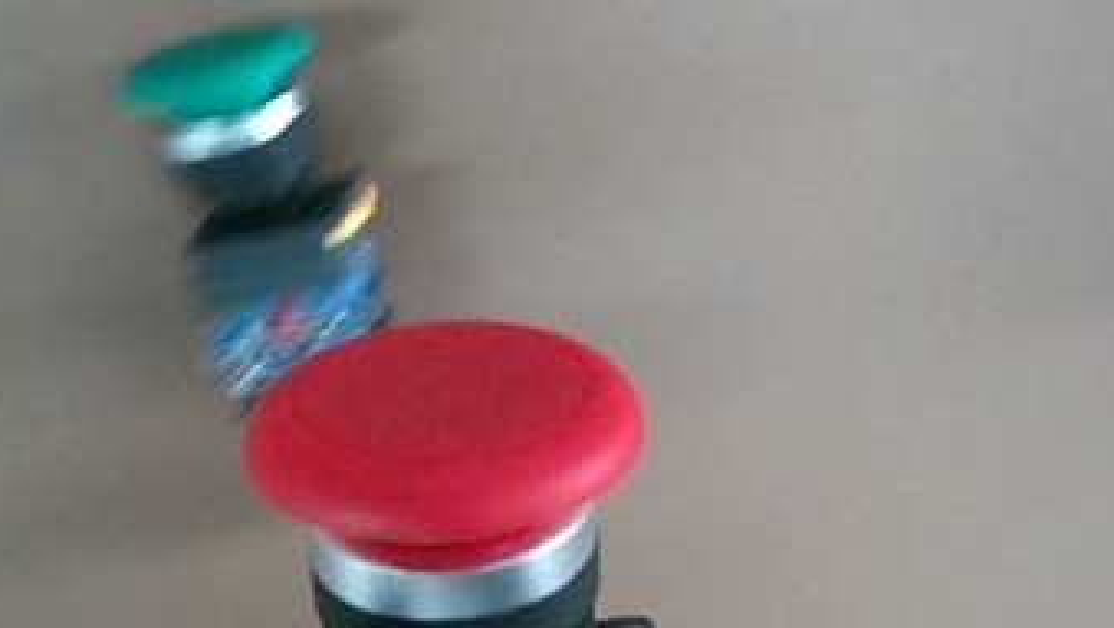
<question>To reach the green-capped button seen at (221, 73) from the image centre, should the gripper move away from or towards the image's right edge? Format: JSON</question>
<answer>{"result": "away from"}</answer>
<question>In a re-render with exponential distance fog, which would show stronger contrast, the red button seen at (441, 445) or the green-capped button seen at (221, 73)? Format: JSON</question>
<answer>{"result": "the red button"}</answer>
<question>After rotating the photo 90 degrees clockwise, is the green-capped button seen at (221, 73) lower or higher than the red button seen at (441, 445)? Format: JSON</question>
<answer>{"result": "higher"}</answer>
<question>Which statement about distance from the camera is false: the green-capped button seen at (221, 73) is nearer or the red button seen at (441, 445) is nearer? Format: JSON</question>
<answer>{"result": "the green-capped button is nearer"}</answer>
